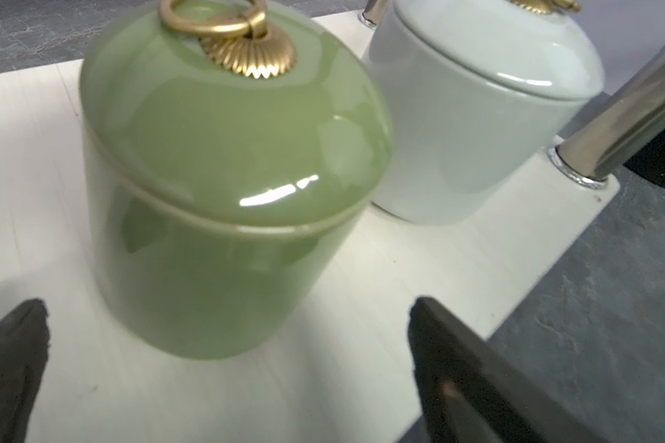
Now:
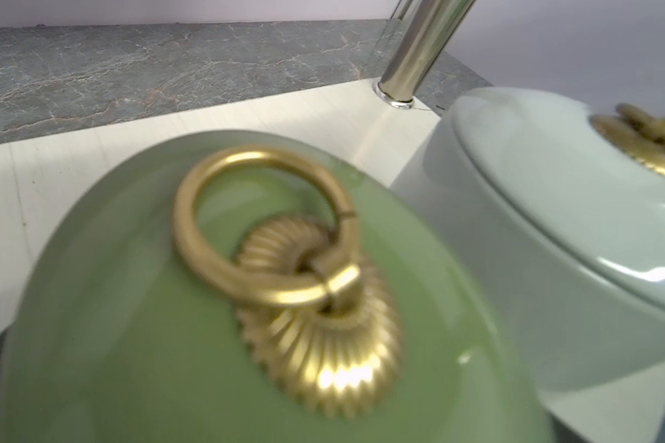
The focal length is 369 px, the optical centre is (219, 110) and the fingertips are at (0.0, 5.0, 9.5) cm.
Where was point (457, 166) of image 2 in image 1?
[398, 35]
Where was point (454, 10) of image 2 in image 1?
out of view
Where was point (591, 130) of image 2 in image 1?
out of view
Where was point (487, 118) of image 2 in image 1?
out of view
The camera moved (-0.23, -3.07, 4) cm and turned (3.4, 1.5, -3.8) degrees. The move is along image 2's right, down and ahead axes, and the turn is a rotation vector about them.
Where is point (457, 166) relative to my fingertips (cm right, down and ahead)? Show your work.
Match in image 1: (398, 35)
Lens distortion: small, but non-square pixels can throw off triangulation
Estimated depth ≈ 10.0 cm
Right of the camera = (x − centre x) × depth / focal length = (457 − 219) × 10.0 / 369 = 6.4 cm
Down from the camera = (y − centre y) × depth / focal length = (166 − 110) × 10.0 / 369 = 1.5 cm
Offset = (right, down, depth) − fingertips = (6.4, 1.5, 10.0) − (0.0, 5.0, 9.5) = (6.4, -3.5, 0.5) cm
Between the fingers? no
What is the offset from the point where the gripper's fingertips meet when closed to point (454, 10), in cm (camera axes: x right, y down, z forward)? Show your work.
Match in image 1: out of view, so can't triangulate
Estimated depth ≈ 19.6 cm
Right of the camera ≈ 12.4 cm
Down from the camera ≈ -5.0 cm
Offset = (right, down, depth) − fingertips = (12.4, -5.0, 19.6) − (0.0, 5.0, 9.5) = (12.4, -10.0, 10.1) cm
Between the fingers? no
